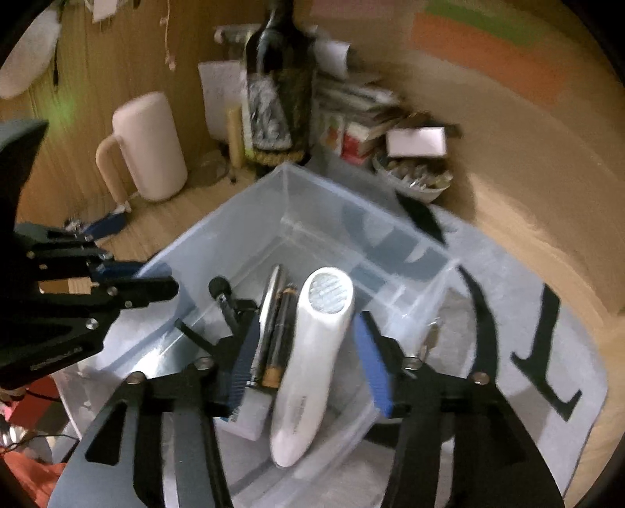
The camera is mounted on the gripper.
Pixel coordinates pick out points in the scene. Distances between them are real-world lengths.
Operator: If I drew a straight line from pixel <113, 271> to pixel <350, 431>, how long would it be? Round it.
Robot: 19 cm
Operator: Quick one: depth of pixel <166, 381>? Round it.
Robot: 7 cm
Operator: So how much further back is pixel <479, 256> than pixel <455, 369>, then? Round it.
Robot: 7 cm
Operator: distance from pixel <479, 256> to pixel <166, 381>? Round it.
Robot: 31 cm
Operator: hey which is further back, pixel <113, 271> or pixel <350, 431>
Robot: pixel <350, 431>
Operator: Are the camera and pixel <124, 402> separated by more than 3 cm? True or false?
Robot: true
